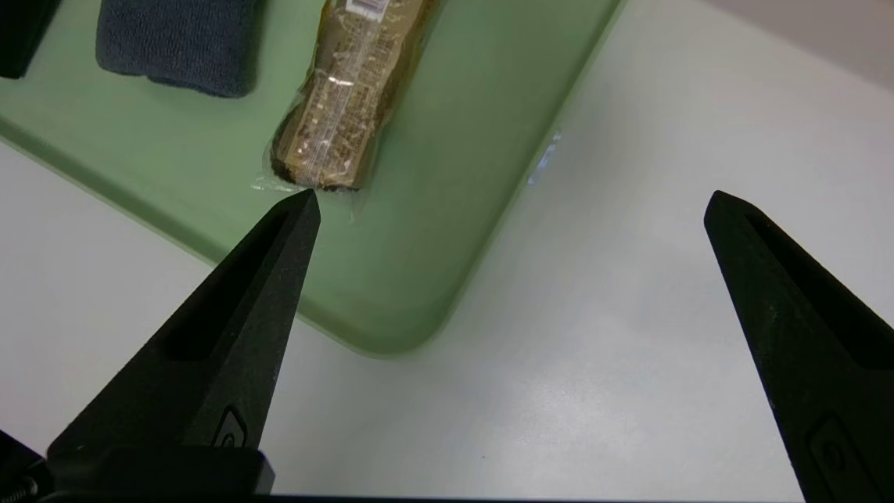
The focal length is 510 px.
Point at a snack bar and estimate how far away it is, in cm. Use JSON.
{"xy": [353, 94], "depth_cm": 22.3}
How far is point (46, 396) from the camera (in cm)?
26.8
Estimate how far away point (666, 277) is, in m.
0.24
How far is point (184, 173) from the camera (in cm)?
26.1
